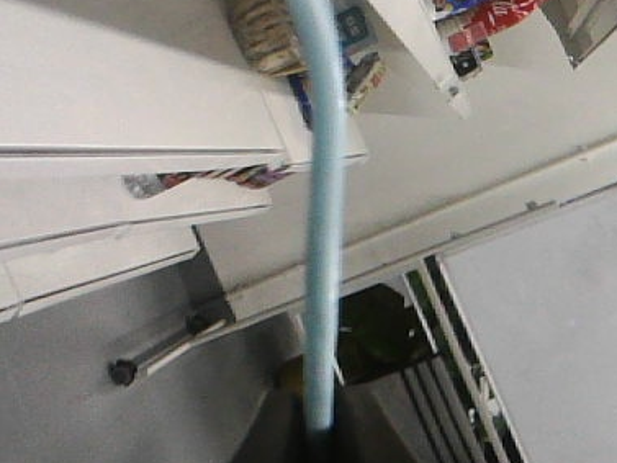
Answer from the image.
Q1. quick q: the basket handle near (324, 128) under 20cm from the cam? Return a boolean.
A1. True

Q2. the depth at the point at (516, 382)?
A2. ~198cm

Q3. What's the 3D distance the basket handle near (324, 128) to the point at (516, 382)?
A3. ~200cm

